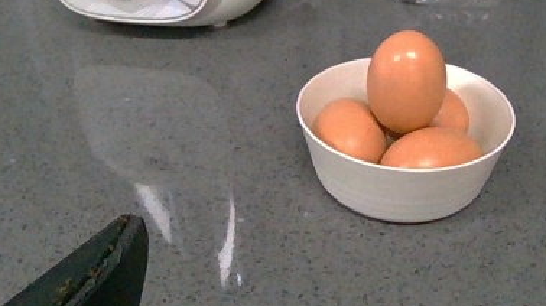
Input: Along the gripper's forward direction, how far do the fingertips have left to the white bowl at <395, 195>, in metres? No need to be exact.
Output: 0.15 m
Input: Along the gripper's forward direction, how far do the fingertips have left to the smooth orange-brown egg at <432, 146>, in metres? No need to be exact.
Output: 0.16 m
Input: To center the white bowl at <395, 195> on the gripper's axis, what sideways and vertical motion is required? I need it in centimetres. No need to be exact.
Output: right by 3 cm, then down by 11 cm
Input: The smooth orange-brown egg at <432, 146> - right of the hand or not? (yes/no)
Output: yes
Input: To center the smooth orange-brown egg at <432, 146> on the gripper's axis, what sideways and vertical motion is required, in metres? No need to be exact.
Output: right by 0.05 m, then down by 0.09 m
